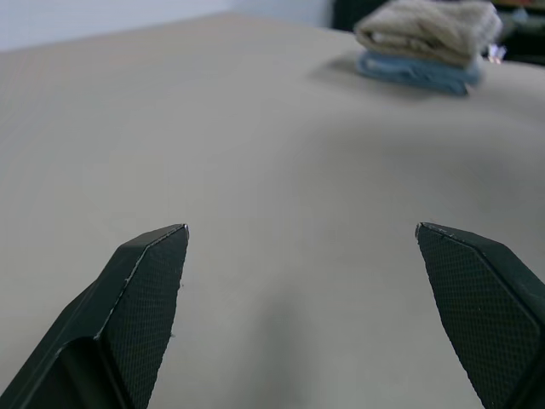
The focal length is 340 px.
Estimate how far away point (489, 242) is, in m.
0.08
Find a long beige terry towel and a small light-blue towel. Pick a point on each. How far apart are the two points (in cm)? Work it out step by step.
Long beige terry towel: pixel (441, 31), depth ≈ 41.0 cm
Small light-blue towel: pixel (427, 74), depth ≈ 45.3 cm
Difference in the image plane ≈ 3.7 cm
Depth difference = 45.3 - 41.0 = 4.3 cm
Total distance = sqrt(difference in the image plane^2 + depth difference^2) = sqrt(3.7^2 + 4.3^2) = 5.7 cm
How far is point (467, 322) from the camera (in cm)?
7.6
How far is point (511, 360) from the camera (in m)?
0.06
